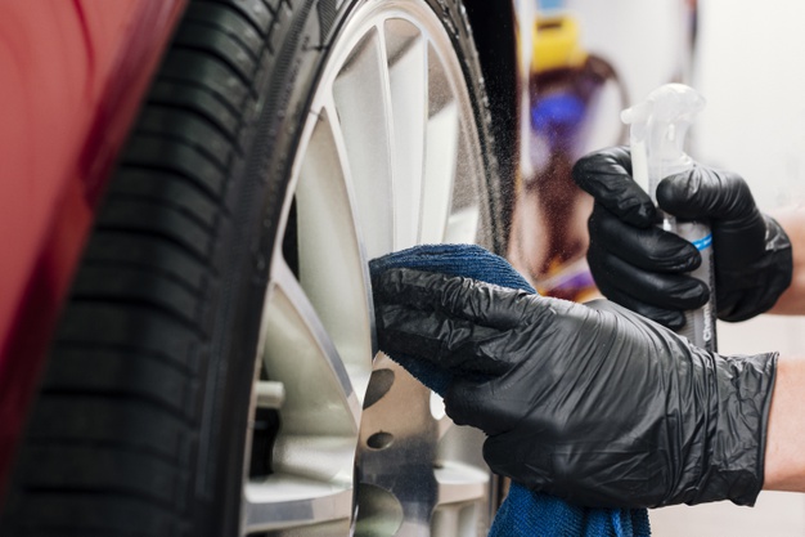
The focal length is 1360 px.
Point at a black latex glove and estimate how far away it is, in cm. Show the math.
Pixel: (585, 393)
Edge pixels: (377, 312), (763, 459)
Size in pixels = √((763 - 377)² + (459 - 312)²) = 413 px
Real size ≈ 22.9 cm
Distance = focal length × real size / size in pixels = 1360 × 22.9 / 413 = 75.4 cm
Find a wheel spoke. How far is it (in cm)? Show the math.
Pixel: (334, 250)
Edge pixels: (319, 113), (360, 399)
Size in pixels = √((360 - 319)² + (399 - 113)²) = 289 px
Real size ≈ 15.1 cm
Distance = focal length × real size / size in pixels = 1360 × 15.1 / 289 = 71.1 cm
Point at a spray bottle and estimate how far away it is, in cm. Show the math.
Pixel: (668, 161)
Edge pixels: (655, 92), (709, 349)
Size in pixels = √((709 - 655)² + (349 - 92)²) = 263 px
Real size ≈ 17.5 cm
Distance = focal length × real size / size in pixels = 1360 × 17.5 / 263 = 90.5 cm
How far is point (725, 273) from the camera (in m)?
1.07
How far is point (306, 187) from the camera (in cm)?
68.9
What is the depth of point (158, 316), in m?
0.53
